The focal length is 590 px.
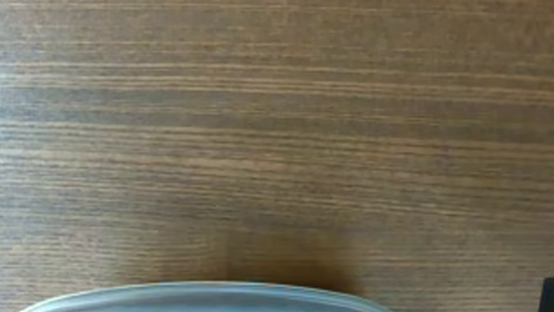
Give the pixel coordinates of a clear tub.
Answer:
[202,300]

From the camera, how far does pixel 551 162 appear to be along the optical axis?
24.8cm

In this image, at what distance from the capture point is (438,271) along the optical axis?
0.834ft

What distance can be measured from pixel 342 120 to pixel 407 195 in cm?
4.1

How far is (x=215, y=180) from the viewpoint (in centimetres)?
25.1

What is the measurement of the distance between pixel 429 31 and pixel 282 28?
6.2 centimetres

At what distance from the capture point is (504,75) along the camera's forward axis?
0.244 metres

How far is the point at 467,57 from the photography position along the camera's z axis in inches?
9.60

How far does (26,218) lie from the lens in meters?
0.255

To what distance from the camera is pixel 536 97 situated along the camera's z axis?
24.5 cm

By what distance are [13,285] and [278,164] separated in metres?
0.125

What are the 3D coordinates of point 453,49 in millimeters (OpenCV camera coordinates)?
(74, -44, 244)

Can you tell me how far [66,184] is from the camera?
0.829 ft

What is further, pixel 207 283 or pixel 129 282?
pixel 129 282

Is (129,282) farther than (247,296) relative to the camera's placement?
Yes

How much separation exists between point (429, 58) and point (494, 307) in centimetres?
10.8

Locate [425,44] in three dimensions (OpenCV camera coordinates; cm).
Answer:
(6.2, -4.7, 24.3)
